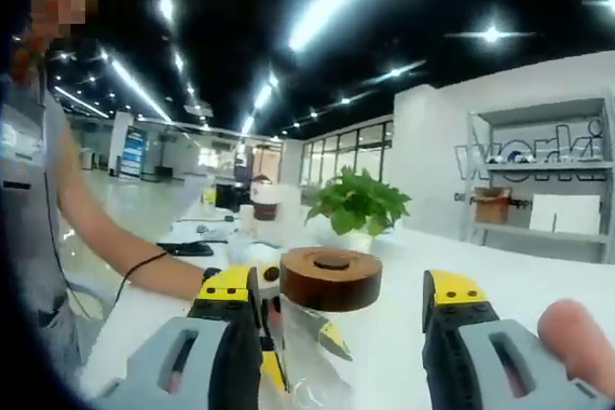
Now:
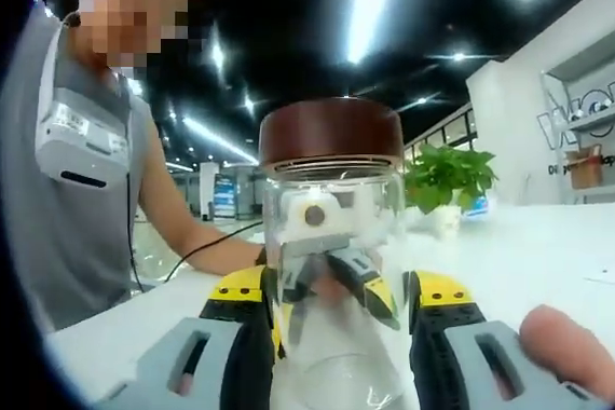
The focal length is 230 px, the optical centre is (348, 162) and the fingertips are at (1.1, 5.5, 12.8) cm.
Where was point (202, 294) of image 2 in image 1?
[157, 315]
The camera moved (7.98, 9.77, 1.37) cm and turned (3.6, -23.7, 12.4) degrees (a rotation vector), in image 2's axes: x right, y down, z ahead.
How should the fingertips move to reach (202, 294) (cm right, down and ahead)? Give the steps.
Same point in image 1: (157, 315)
Lens distortion: too large to triangulate
Depth ≈ 22.8 cm
Right of the camera ≈ -20.0 cm
Down from the camera ≈ 18.0 cm
Offset = (right, down, depth) − fingertips = (-20.0, 18.0, 22.8) − (1.1, 5.5, 12.8) = (-21.1, 12.5, 10.0) cm
Would the fingertips close on that exact spot? no
